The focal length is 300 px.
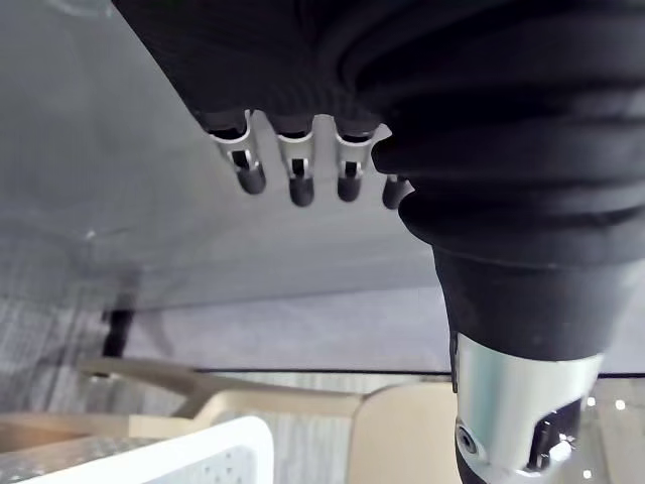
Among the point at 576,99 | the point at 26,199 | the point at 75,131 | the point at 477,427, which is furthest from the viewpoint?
the point at 26,199

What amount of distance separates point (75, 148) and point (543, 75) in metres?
0.19

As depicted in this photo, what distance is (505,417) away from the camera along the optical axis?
76 mm

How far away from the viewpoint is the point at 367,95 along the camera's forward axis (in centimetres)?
5.3

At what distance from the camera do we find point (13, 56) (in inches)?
4.13

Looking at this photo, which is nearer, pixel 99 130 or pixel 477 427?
pixel 477 427

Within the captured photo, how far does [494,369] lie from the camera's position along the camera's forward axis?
0.07 meters

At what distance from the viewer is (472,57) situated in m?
0.04

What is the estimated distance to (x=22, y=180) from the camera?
0.559ft

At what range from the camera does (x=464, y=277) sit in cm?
6.4

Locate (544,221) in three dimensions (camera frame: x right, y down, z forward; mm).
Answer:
(32, -5, 46)

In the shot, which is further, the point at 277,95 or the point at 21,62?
the point at 21,62

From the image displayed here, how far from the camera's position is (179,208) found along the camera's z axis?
8.00 inches

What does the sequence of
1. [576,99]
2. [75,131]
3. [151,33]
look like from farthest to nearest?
[75,131] → [151,33] → [576,99]

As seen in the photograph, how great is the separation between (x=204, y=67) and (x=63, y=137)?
12.1cm

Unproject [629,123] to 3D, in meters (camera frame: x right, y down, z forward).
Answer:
(0.037, -0.016, 0.037)

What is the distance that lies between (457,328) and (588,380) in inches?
1.09

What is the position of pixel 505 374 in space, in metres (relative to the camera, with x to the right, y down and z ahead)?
(0.040, 0.028, 0.069)

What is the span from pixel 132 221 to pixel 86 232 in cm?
4.6

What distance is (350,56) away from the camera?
0.05 metres

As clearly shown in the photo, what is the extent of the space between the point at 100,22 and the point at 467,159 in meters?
0.12

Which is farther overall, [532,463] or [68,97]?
[68,97]
